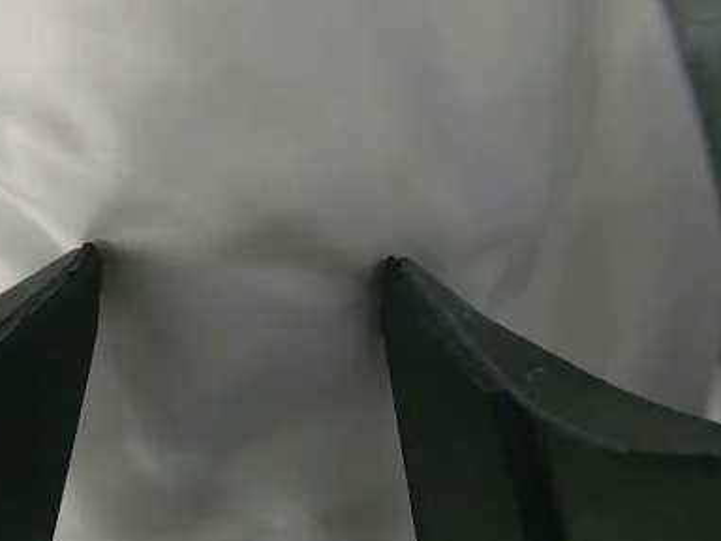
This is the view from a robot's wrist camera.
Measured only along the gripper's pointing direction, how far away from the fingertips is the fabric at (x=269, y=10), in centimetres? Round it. Around 4 centimetres forward.
